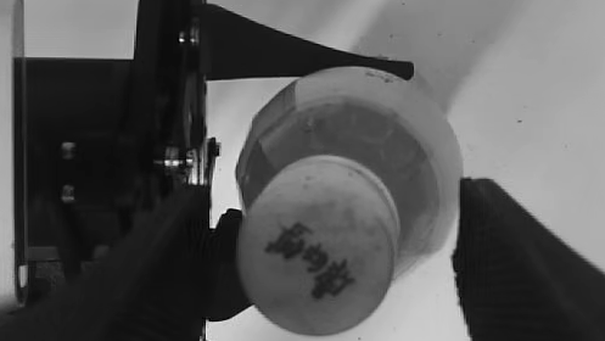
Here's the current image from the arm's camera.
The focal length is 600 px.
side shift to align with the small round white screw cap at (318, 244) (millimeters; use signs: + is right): -3
